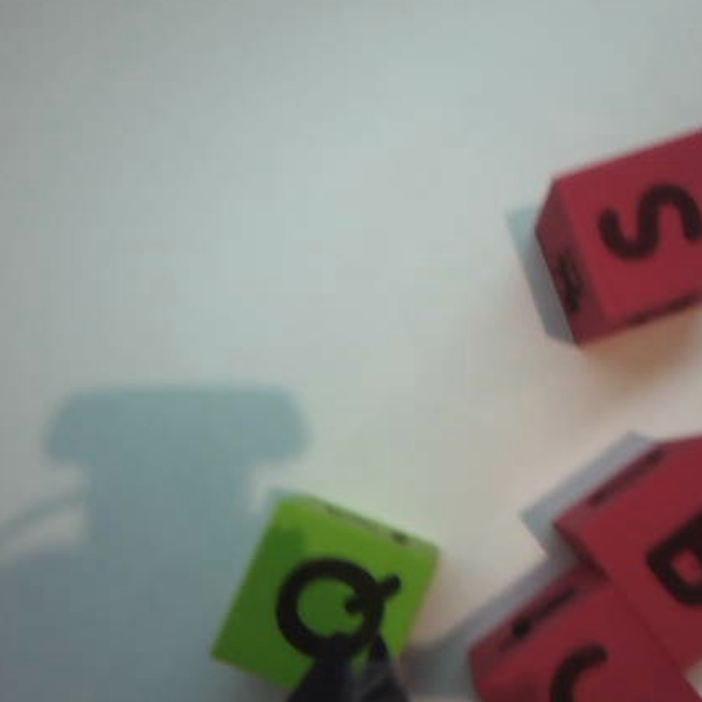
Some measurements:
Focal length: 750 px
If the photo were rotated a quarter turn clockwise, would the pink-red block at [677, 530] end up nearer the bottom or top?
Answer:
bottom
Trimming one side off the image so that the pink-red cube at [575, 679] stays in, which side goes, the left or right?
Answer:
left
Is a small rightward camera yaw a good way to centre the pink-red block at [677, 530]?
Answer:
yes
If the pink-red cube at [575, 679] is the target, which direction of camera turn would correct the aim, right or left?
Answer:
right
